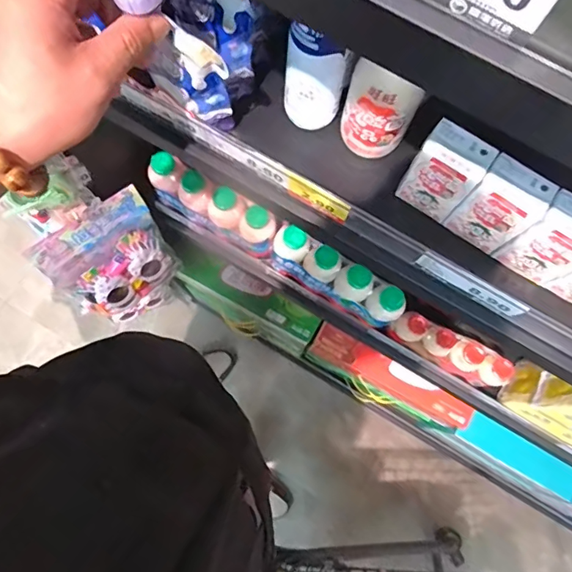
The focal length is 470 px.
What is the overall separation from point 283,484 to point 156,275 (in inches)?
30.35

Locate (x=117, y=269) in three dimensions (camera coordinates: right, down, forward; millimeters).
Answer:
(-271, -27, 753)

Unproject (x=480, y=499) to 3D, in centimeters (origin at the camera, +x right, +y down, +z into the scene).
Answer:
(55.4, 60.8, 133.6)

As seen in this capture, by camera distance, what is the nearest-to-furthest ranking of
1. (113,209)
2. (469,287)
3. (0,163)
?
1. (0,163)
2. (469,287)
3. (113,209)

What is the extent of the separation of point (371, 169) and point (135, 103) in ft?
0.73

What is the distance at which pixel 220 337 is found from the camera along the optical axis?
137.8 cm

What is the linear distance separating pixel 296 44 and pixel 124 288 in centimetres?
55.2

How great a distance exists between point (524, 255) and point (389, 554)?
3.088ft

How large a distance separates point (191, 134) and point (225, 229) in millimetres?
292

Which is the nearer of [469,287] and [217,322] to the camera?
[469,287]

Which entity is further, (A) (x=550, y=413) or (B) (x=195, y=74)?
(A) (x=550, y=413)

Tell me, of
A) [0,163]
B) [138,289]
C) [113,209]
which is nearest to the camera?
[0,163]

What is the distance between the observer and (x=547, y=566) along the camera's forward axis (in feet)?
4.07

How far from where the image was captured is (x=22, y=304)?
1.41 m

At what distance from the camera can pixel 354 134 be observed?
40.9 centimetres

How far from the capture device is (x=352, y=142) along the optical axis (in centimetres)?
42.0

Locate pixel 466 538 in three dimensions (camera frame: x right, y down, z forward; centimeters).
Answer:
(50.5, 70.5, 131.4)

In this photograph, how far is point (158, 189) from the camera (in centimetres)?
71.6

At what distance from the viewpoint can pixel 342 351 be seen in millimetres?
951

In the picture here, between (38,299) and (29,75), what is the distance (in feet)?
4.31

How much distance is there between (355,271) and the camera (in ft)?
2.11

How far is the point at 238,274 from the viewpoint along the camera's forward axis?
968mm
